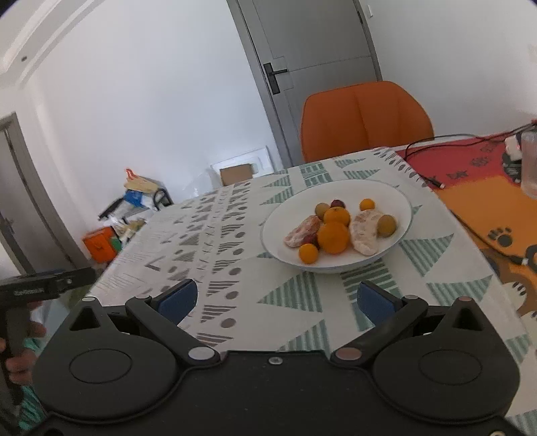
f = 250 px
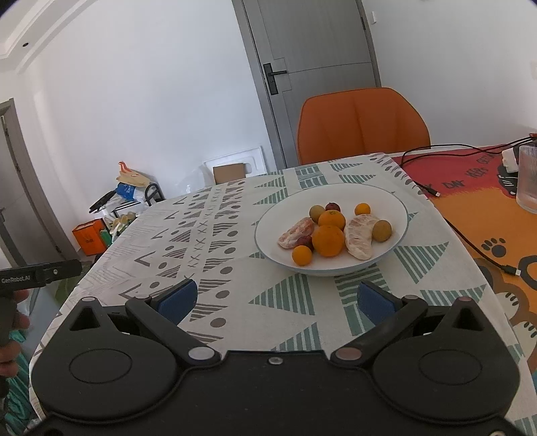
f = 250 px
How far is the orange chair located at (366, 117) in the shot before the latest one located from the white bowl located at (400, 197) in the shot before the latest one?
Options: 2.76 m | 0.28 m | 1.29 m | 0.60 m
0.60 m
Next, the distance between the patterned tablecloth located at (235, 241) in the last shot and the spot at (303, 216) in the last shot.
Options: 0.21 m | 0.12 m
0.12 m
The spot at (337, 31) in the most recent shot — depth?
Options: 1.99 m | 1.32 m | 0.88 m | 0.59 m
1.32 m
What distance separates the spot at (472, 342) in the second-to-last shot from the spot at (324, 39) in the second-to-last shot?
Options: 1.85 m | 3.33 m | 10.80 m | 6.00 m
1.85 m
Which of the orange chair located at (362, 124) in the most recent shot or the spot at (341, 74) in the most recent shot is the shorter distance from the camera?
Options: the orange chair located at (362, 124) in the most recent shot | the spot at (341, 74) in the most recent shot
the orange chair located at (362, 124) in the most recent shot
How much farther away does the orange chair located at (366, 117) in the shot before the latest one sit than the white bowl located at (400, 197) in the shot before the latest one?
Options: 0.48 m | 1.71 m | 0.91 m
0.48 m
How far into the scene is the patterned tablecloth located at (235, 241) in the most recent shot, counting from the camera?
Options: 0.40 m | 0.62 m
0.40 m
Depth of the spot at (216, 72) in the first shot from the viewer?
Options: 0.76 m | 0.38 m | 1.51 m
1.51 m
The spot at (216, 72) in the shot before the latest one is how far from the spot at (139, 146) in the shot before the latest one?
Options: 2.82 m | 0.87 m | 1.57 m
0.87 m
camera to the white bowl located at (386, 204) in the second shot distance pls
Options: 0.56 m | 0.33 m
0.33 m
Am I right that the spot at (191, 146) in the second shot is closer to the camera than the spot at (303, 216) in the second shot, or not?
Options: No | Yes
No
